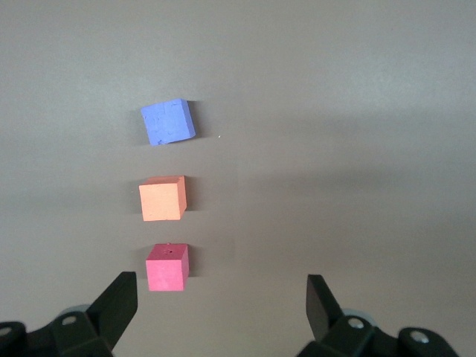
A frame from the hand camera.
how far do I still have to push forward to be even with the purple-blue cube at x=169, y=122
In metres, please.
~0.275 metres
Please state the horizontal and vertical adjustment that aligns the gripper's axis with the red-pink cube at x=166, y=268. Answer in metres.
Left: 0.114 metres, then down: 0.111 metres
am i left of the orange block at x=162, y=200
No
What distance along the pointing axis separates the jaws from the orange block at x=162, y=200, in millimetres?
~287 millimetres
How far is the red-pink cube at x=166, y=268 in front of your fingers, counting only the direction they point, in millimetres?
~310 millimetres
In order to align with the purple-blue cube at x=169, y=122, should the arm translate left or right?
Left
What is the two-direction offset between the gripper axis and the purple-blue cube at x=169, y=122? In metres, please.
Left: 0.096 metres, then up: 0.127 metres
